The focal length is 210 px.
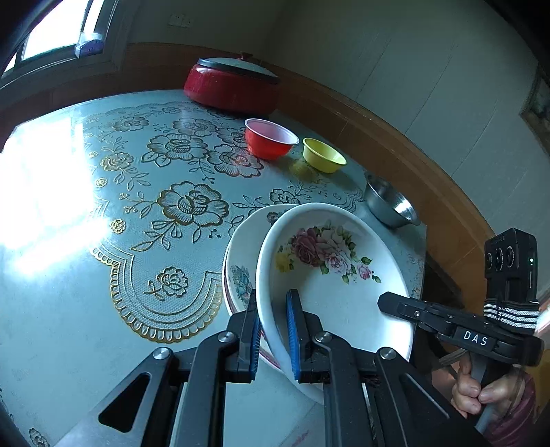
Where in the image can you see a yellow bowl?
[323, 154]

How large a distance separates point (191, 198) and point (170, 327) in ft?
0.56

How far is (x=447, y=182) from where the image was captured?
90.4cm

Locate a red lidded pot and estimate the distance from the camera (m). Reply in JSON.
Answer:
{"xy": [230, 84], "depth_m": 0.464}

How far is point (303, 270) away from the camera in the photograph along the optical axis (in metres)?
0.15

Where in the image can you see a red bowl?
[270,137]

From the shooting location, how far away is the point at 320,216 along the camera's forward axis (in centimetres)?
16.6

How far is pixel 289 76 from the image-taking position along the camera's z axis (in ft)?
3.95

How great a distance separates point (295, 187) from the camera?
0.38 m

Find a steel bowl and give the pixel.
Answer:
(390,204)

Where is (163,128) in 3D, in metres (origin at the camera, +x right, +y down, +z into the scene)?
(-0.234, -0.236, 0.357)

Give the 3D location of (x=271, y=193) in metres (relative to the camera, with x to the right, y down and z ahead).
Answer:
(-0.004, -0.077, 0.340)

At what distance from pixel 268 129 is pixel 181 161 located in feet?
0.72

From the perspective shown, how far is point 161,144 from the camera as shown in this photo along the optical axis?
1.044 feet

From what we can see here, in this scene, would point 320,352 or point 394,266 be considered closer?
point 320,352

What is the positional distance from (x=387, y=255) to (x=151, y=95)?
757 mm

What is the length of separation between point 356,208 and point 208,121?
410 millimetres

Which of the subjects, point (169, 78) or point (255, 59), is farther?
point (255, 59)

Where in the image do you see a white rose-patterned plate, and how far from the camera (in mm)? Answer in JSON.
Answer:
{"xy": [329, 275], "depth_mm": 168}

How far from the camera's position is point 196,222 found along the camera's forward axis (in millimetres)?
243

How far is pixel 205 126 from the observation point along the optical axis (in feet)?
1.39

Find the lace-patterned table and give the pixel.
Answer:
[102,206]

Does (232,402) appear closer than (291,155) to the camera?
Yes
